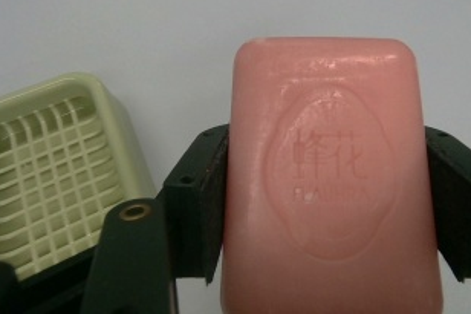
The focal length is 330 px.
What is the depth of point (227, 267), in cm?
7.6
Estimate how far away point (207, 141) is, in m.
0.087
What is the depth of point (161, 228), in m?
0.061
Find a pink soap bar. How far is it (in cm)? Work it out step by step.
Position in the image: (329, 244)
Edges: (228, 176), (427, 176)
Apparent span = 427 − 228 = 199 px
True span ≈ 4.8 cm
Distance = focal length × true span ÷ apparent span = 330 × 4.8 ÷ 199 = 8.0 cm
